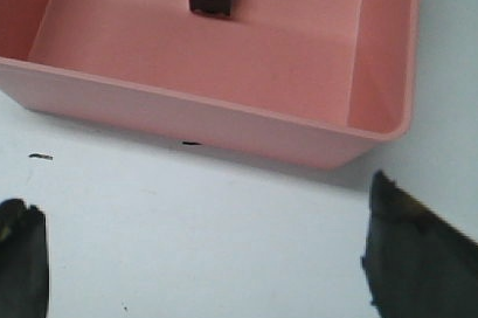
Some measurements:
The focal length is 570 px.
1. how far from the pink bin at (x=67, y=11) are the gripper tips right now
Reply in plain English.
The fingertips are 12.3 inches from the pink bin.
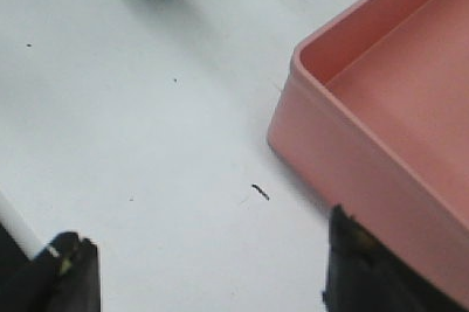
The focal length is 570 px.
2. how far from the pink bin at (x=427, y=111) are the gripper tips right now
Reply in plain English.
The fingertips are 14.3 inches from the pink bin.
